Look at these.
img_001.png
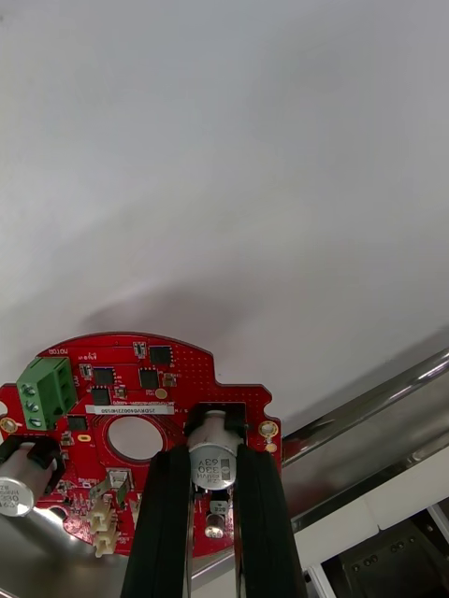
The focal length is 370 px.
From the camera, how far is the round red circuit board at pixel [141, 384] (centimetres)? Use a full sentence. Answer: The scene depth at the round red circuit board at pixel [141, 384] is 11.9 centimetres.
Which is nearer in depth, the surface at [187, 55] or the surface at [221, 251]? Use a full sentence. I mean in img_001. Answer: Depth-wise, of the surface at [187, 55] and the surface at [221, 251], the nearer is the surface at [187, 55].
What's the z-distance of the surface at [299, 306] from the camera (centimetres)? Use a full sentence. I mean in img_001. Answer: Seen from the camera, the surface at [299, 306] lies at a depth of 14.8 centimetres.
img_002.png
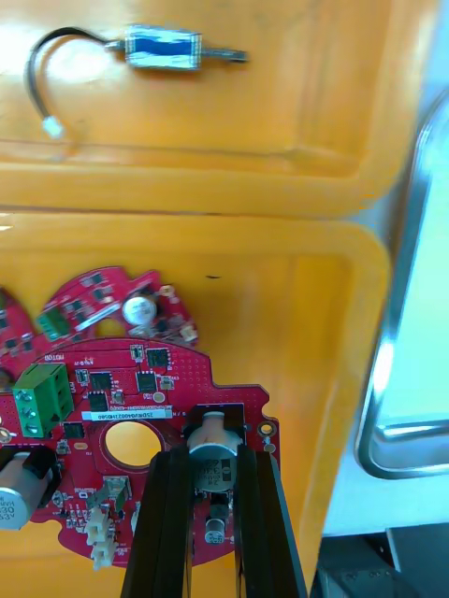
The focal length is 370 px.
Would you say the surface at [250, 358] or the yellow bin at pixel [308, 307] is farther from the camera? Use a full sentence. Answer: Checking the surface at [250, 358] against the yellow bin at pixel [308, 307], the farther from the camera turns out to be the surface at [250, 358].
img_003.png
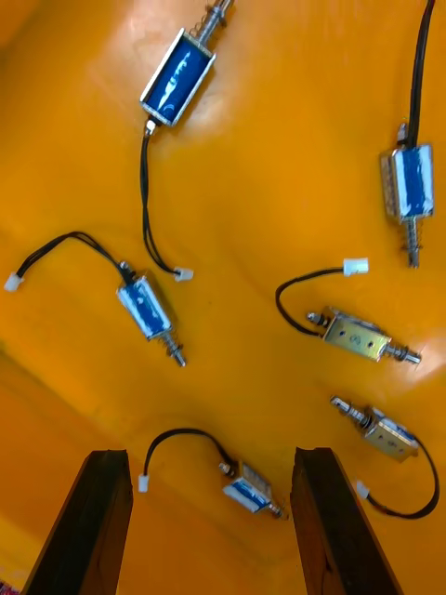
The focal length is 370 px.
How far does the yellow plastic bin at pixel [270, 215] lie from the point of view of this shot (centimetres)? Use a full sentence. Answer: The estimated depth of the yellow plastic bin at pixel [270, 215] from the camera is 16.6 centimetres.
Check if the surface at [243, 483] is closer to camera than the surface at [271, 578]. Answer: yes
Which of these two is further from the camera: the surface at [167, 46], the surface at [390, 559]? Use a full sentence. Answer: Of the surface at [167, 46] and the surface at [390, 559], the camera is farther from the surface at [390, 559].
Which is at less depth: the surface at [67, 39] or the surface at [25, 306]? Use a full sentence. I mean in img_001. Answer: Weighing the surface at [67, 39] against the surface at [25, 306] for camera distance, the nearer is the surface at [67, 39].
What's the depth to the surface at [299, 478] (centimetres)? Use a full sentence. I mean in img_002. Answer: Along the camera's viewing axis, the surface at [299, 478] is 21.4 centimetres out.
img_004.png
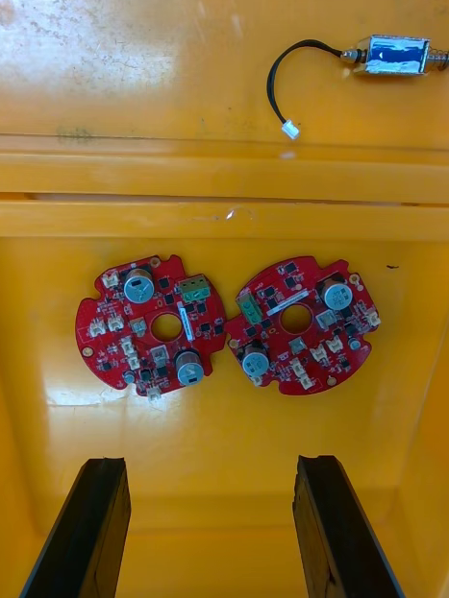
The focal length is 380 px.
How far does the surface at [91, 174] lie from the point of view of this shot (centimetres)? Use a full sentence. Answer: Relative to the camera, the surface at [91, 174] sits at a depth of 14.2 centimetres.
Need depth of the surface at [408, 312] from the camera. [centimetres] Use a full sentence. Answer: The distance between the lens and the surface at [408, 312] is 25.2 centimetres.
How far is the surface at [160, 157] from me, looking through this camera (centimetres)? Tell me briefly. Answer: The surface at [160, 157] sits 14.3 centimetres from the camera.
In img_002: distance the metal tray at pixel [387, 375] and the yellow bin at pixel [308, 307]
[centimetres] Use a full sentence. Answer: Measured point to point, the metal tray at pixel [387, 375] and the yellow bin at pixel [308, 307] are 9.0 centimetres apart.
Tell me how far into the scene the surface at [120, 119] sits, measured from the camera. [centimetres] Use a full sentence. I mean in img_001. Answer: The camera sees the surface at [120, 119] at a depth of 10.8 centimetres.
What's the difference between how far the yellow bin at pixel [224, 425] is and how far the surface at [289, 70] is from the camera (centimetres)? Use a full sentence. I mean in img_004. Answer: The extra depth of the yellow bin at pixel [224, 425] over the surface at [289, 70] is 9.2 centimetres.
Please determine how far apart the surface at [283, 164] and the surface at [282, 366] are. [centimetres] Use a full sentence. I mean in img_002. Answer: The vector from the surface at [283, 164] to the surface at [282, 366] has a length of 12.9 centimetres.
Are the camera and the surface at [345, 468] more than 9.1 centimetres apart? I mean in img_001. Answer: yes
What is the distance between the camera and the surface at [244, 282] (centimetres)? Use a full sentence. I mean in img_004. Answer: The surface at [244, 282] appears at a camera distance of 23.4 centimetres.
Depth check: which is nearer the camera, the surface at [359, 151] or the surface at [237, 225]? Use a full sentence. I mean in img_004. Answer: Between the surface at [237, 225] and the surface at [359, 151], the nearer to the camera turns out to be the surface at [237, 225].
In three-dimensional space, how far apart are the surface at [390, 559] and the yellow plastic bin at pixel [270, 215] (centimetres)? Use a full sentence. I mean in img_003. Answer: The distance of the surface at [390, 559] from the yellow plastic bin at pixel [270, 215] is about 20.9 centimetres.
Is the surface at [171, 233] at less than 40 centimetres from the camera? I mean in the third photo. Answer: yes
